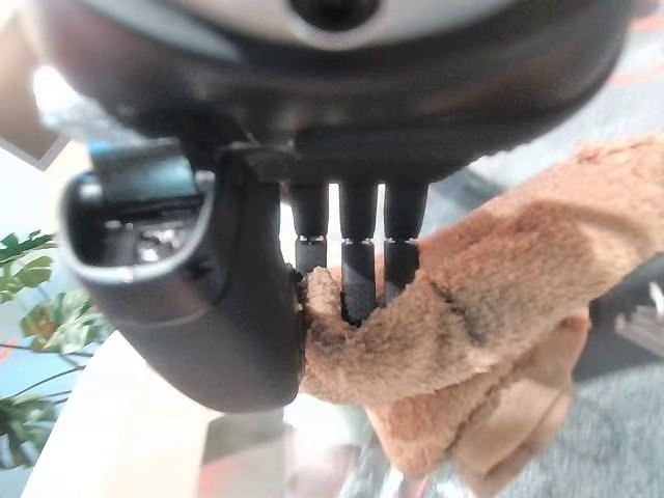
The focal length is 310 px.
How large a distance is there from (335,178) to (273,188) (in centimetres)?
1.6

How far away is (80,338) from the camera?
2.841ft

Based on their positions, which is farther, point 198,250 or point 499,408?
point 499,408

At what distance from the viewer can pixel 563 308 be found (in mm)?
83

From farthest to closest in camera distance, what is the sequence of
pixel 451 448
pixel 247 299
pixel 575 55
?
pixel 451 448 > pixel 247 299 > pixel 575 55

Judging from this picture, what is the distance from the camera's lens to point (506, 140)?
0.199ft

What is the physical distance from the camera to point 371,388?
0.087 meters

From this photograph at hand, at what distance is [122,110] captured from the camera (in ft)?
0.173

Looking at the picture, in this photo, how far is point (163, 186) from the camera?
0.061 meters

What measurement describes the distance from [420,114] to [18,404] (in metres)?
1.308

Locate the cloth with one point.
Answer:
(457, 332)

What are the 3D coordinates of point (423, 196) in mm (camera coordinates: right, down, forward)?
(32, -21, 106)

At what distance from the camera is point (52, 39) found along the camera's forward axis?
1.79 inches

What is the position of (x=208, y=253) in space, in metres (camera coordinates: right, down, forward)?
(-0.025, -0.001, 0.064)

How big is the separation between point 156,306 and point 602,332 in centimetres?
18.8

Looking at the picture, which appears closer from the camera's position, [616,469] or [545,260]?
[545,260]

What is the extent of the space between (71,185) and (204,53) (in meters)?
0.042

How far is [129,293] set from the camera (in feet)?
0.203
